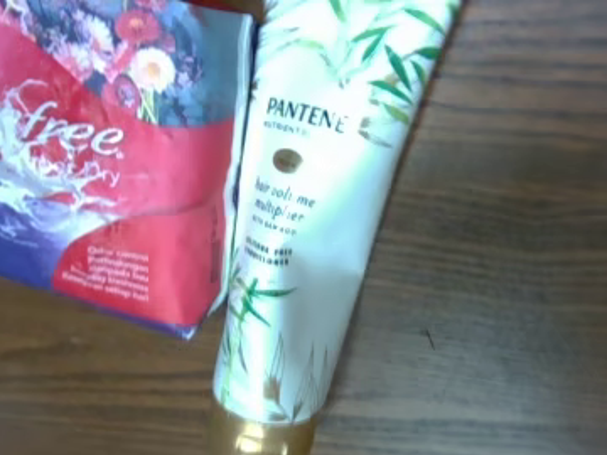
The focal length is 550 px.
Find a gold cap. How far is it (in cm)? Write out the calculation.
Position in the image: (262, 449)
Edge pixels: (209, 433), (310, 452)
Apparent size = sqrt((310 - 209)^2 + (452 - 433)^2) = 103 px
Actual size: about 4.4 cm
Distance from the camera = focal length * actual size / apparent size = 550 * 4.4 / 103 = 23.5 cm
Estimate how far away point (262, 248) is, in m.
0.196
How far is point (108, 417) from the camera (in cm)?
32.2
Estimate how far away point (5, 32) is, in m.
0.183
